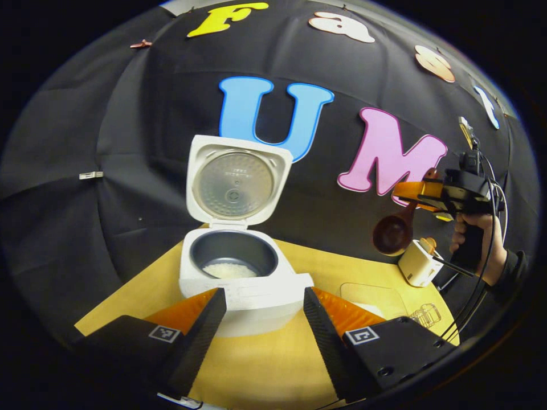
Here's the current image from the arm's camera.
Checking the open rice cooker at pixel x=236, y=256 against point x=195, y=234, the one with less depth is point x=195, y=234.
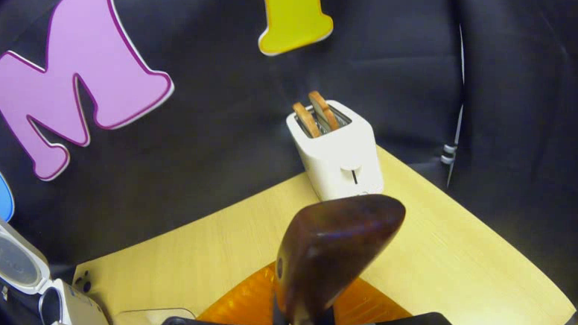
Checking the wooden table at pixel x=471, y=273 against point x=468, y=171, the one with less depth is the wooden table at pixel x=471, y=273.
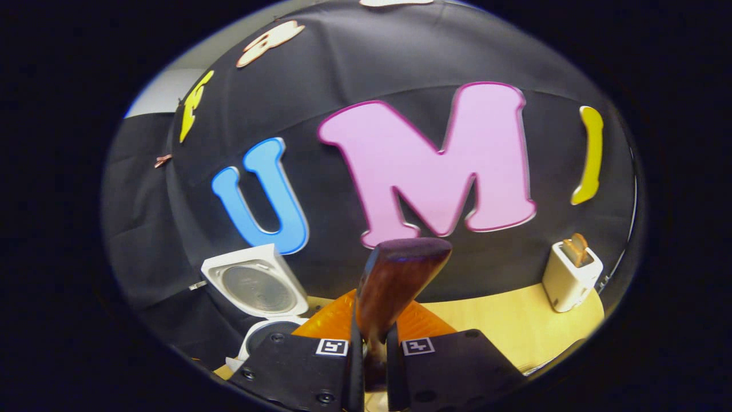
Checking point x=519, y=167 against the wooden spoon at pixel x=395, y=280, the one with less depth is the wooden spoon at pixel x=395, y=280.
